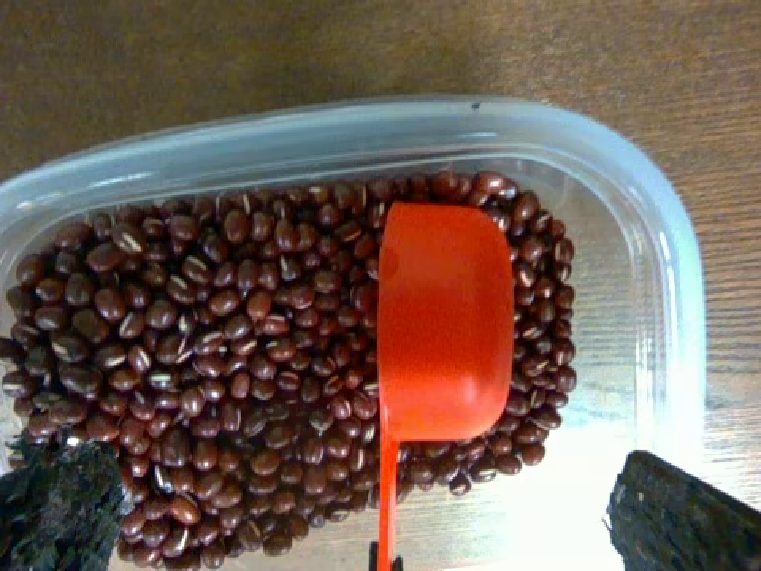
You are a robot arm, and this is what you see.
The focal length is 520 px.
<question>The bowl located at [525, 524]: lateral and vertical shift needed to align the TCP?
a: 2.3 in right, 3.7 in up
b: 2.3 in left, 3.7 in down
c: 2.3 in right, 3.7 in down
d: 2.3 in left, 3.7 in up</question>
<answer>c: 2.3 in right, 3.7 in down</answer>
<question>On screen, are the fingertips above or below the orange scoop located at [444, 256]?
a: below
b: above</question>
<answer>a: below</answer>
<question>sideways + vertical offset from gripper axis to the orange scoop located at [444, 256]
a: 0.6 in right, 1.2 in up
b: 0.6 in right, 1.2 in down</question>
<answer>a: 0.6 in right, 1.2 in up</answer>
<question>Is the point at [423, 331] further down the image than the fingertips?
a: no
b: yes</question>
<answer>a: no</answer>
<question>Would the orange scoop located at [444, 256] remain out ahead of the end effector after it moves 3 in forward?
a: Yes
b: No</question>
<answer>b: No</answer>
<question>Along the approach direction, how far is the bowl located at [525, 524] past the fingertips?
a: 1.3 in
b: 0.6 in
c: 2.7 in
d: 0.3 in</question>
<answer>c: 2.7 in</answer>
